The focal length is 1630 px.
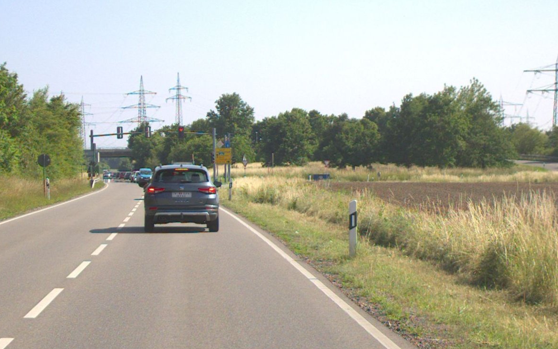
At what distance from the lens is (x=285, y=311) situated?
17.2 meters

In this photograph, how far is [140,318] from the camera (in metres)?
16.2

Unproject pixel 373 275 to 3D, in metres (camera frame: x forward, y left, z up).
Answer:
(23.42, -1.36, -1.43)

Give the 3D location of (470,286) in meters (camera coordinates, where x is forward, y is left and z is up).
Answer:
(22.03, -2.58, -1.50)

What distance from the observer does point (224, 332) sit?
14903mm

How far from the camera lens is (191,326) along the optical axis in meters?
15.5

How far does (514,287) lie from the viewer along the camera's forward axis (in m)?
22.0

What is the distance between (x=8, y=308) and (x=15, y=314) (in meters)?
0.55

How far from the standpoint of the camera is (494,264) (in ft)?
76.5

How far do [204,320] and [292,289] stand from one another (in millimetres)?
4276

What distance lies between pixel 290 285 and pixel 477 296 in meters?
2.40

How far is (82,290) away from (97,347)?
6.03m

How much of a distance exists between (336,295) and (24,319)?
483 cm

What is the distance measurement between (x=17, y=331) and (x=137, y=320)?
62.3 inches

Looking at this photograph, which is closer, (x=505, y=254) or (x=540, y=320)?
(x=540, y=320)

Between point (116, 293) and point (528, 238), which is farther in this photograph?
point (528, 238)

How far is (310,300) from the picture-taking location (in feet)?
61.3

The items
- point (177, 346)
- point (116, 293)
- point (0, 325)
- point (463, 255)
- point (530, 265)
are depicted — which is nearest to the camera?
point (177, 346)

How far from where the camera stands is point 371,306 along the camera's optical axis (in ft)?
58.9

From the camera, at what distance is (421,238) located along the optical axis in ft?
108

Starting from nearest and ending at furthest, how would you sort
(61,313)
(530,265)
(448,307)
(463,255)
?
(61,313) < (448,307) < (530,265) < (463,255)

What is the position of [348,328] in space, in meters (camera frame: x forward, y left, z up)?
(15.49, -0.66, -1.45)

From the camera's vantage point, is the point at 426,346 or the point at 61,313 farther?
the point at 61,313
